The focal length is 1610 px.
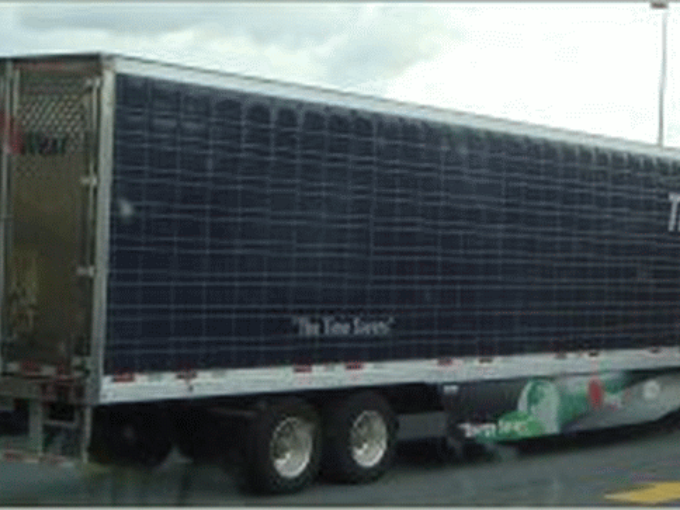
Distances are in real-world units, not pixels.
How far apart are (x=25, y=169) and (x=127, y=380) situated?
65.5 inches

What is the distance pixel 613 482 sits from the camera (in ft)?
43.1

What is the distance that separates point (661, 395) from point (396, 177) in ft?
17.3

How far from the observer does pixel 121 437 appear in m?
11.9

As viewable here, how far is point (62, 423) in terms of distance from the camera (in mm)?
10802

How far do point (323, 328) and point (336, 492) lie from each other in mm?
1241

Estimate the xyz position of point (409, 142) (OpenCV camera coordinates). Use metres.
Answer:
(0.56, -0.90, 12.88)

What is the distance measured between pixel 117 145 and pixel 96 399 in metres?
1.67

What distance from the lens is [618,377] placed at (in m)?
15.8

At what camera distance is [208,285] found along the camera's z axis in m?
11.3

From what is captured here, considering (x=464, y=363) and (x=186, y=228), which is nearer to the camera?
(x=186, y=228)

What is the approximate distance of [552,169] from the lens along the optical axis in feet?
47.3

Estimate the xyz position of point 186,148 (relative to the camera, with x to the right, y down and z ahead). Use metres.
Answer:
(-1.05, -0.73, 11.09)

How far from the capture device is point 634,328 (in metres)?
15.8

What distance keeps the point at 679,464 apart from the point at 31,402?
6352mm

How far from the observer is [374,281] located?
12674 millimetres

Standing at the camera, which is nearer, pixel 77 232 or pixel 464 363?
pixel 77 232

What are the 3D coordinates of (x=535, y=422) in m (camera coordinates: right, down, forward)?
(1.78, 1.52, 14.62)

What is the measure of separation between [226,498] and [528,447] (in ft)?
15.5

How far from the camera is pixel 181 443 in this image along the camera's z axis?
39.8 feet
